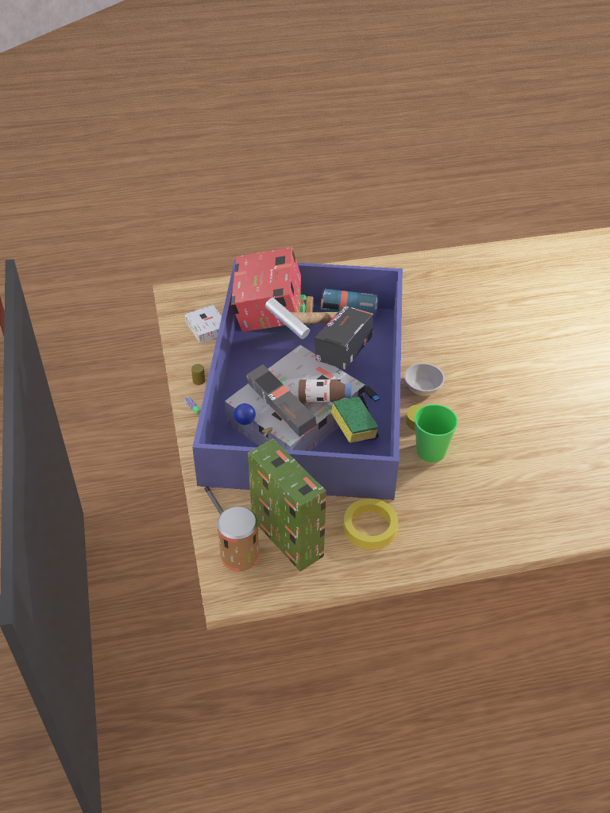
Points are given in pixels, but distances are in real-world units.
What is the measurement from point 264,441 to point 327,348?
0.812 feet

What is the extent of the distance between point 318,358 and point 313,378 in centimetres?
5.5

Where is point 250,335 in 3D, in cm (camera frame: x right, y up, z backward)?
(-12.9, 16.9, -219.4)

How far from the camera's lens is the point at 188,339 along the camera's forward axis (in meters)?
2.187

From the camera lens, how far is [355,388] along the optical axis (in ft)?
6.482

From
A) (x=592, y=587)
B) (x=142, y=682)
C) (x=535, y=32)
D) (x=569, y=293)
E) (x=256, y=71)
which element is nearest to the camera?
(x=569, y=293)

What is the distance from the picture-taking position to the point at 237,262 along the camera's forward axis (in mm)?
2125

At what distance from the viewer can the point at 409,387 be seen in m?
2.043

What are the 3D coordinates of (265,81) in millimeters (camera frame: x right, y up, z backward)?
(-208, 1721, -4892)

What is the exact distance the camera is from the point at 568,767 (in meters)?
2.366

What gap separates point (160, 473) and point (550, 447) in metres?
1.466

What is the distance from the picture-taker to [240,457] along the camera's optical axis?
5.918 feet

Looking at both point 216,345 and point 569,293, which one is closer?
point 216,345

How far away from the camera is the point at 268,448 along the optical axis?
5.522ft

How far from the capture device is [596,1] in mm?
5616

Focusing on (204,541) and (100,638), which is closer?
(204,541)

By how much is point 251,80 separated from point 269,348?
3172 mm

